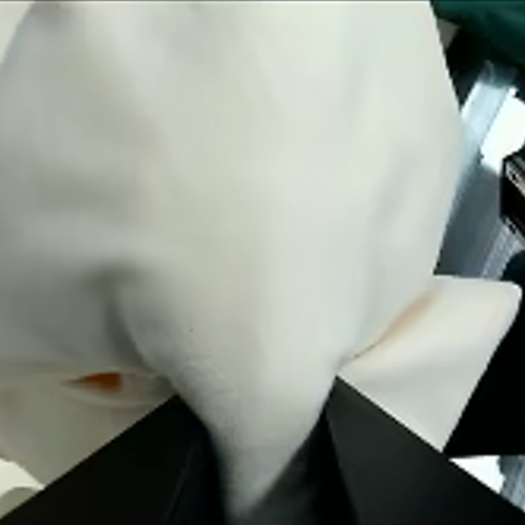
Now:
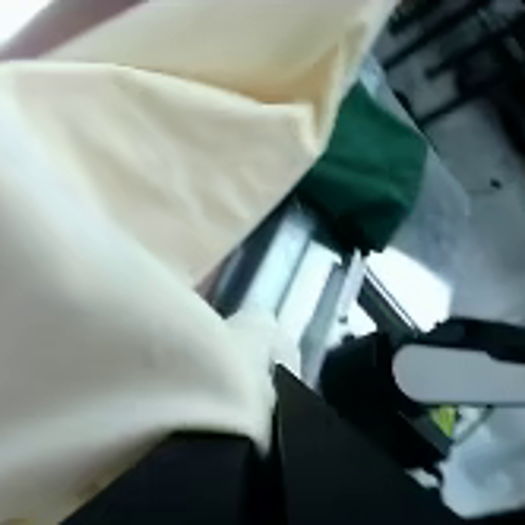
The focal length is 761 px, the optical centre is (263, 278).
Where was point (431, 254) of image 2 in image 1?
out of view
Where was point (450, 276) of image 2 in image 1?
out of view
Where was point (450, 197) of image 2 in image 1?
out of view
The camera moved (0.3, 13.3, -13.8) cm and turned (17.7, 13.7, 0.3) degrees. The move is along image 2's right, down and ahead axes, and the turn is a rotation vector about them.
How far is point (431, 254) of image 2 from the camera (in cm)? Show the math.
Match in image 1: out of view, so can't triangulate
Depth by eye ≈ 102.6 cm
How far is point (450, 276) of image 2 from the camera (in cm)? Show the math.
Match in image 1: out of view, so can't triangulate
Depth by eye ≈ 104.3 cm
